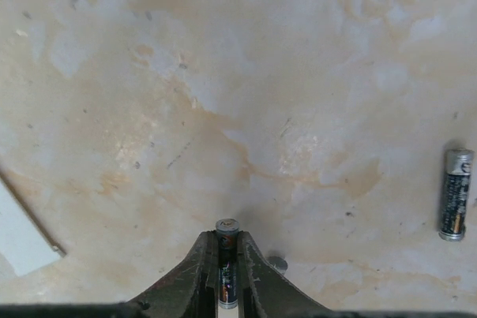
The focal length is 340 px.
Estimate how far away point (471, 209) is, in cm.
16.0
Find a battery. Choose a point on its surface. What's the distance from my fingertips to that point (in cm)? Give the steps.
Where the fingertips would meet: at (227, 238), depth ≈ 14.9 cm
Battery: at (458, 155), depth ≈ 14.5 cm
Ahead = object depth - fingertip depth = 14.5 - 14.9 = -0.4 cm
Right of the fingertips ≈ 9.9 cm
Down from the fingertips ≈ -3.6 cm
Straight-line distance = √(ahead² + right² + down²) = √((-0.4)² + 9.9² + (-3.6)²) = 10.5 cm
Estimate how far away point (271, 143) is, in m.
0.148
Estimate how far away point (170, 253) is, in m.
0.168
